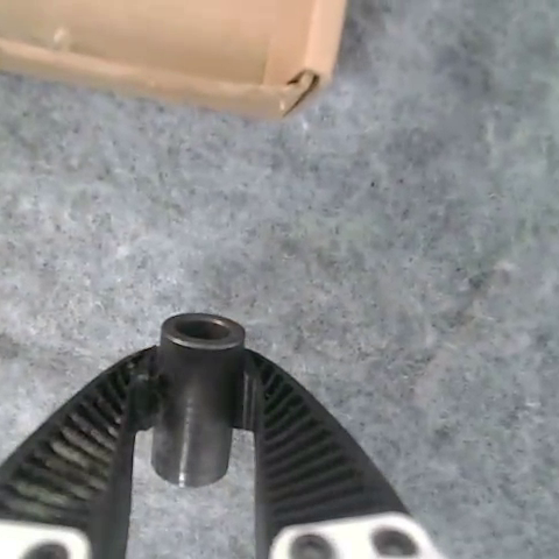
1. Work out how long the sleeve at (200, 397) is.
Probably 3.9 centimetres.
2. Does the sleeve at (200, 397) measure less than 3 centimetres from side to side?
Yes
